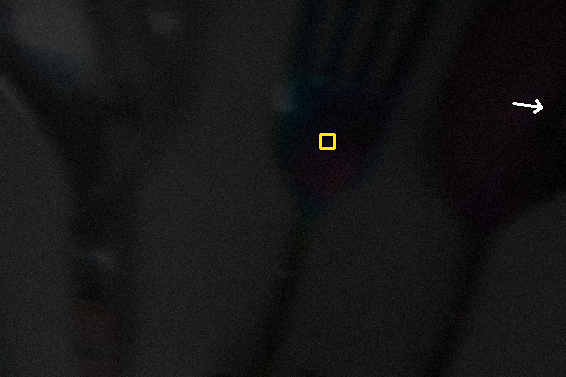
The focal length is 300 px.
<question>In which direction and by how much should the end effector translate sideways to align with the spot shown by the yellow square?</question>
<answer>right: 1.2 cm</answer>
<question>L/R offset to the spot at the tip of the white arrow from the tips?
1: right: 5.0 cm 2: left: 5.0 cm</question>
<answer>1: right: 5.0 cm</answer>
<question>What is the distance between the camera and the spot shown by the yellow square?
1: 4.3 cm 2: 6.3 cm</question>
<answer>2: 6.3 cm</answer>
